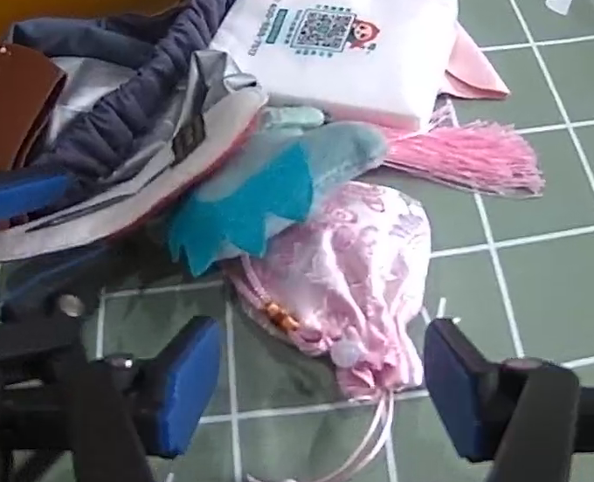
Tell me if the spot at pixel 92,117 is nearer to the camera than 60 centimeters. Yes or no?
Yes.
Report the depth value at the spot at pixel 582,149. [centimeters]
Approx. 23.6 centimeters.
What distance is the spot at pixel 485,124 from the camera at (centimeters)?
Approx. 24.4 centimeters.
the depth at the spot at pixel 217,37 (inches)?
Approx. 10.6 inches.
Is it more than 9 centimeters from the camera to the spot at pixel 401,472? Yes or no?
Yes.
